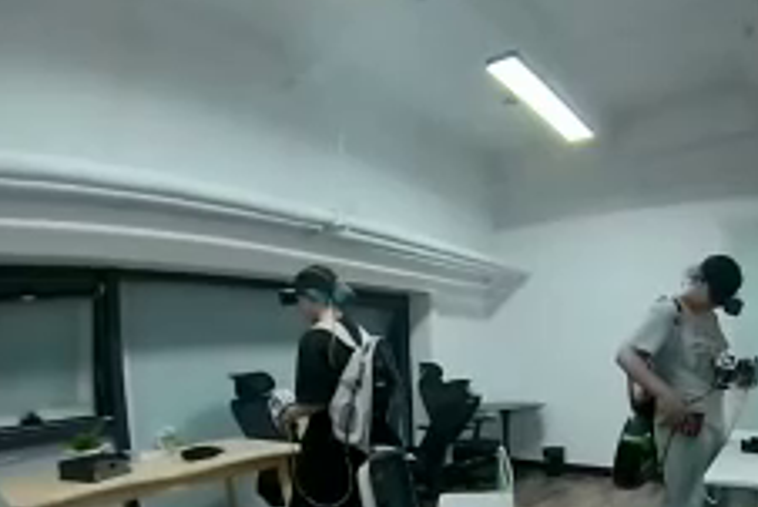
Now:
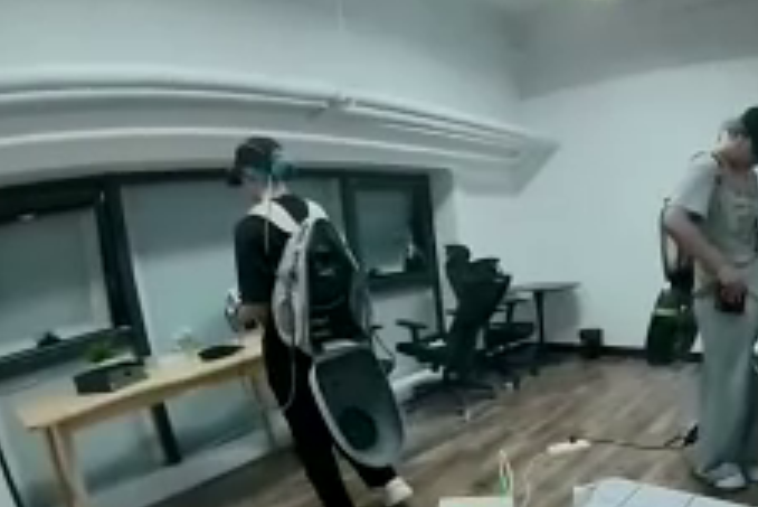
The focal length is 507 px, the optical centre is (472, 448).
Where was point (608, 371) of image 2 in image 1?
[570, 487]
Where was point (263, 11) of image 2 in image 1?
[271, 133]
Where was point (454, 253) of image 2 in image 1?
[427, 371]
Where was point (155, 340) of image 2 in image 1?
[137, 434]
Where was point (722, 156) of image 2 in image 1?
[683, 300]
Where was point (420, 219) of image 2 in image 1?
[398, 338]
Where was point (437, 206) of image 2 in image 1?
[414, 326]
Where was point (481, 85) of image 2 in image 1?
[462, 216]
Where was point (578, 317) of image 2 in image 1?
[542, 436]
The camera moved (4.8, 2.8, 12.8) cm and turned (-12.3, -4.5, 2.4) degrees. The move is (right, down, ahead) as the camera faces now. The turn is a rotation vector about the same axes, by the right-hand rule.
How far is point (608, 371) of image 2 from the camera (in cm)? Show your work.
In image 1: (570, 487)
Lens distortion: small
Corrected for the turn = (570, 487) rotated by (12.3, 4.5, -2.4) degrees = (612, 372)
Parallax in x = 612 - 608 = 4 px, too small to triangulate
Depth: about 426.0 cm
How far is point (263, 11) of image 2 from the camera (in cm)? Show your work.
In image 1: (271, 133)
Lens distortion: too large to triangulate
Depth: about 230.7 cm
